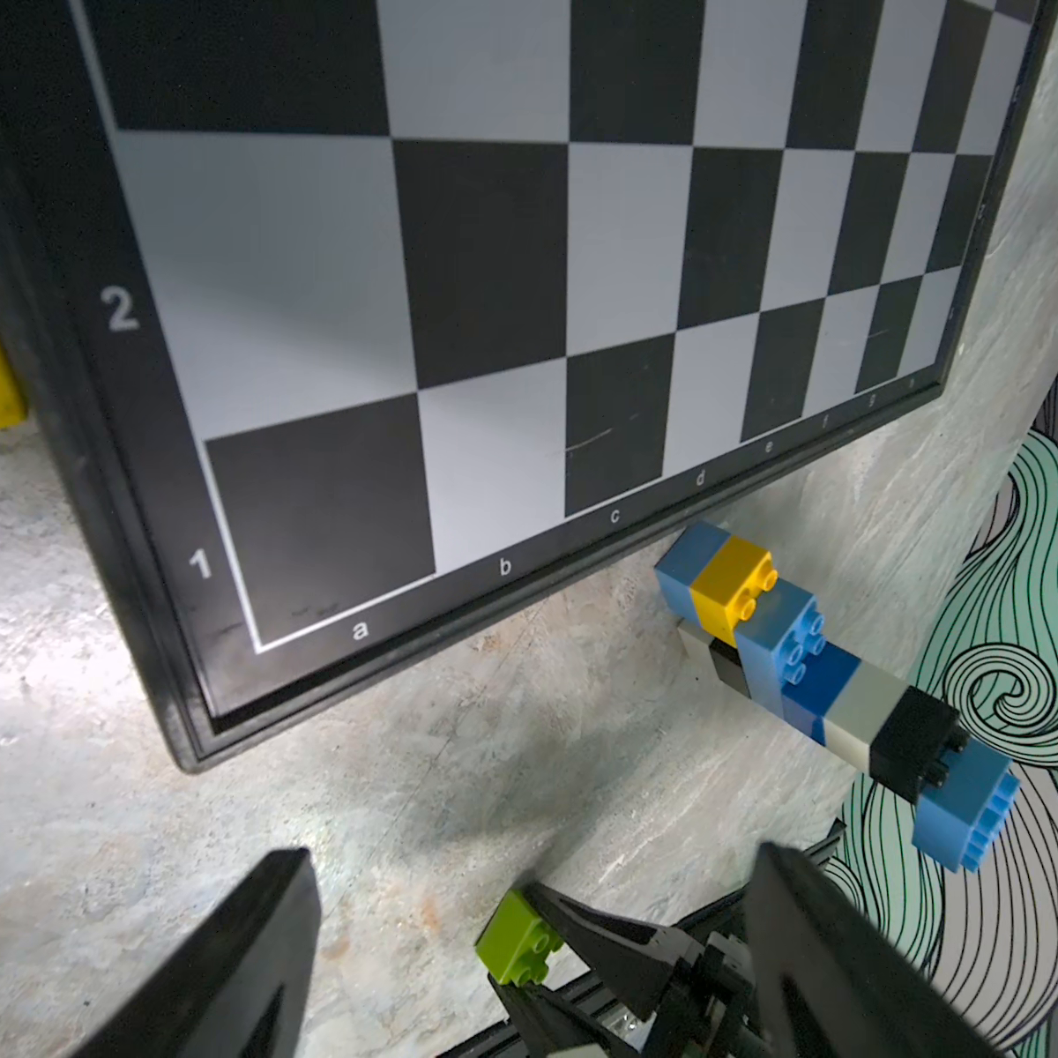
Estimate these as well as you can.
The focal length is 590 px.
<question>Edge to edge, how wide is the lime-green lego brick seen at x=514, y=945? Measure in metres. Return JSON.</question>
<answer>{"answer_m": 0.034}</answer>
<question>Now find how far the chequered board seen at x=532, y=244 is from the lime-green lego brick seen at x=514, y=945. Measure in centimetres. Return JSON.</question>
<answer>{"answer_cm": 27.7}</answer>
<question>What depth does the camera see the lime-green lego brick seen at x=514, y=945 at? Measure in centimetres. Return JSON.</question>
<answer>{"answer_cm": 27.3}</answer>
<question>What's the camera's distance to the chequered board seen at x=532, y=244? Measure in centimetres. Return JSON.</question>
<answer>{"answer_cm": 12.3}</answer>
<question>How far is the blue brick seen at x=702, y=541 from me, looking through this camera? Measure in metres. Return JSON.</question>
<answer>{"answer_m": 0.264}</answer>
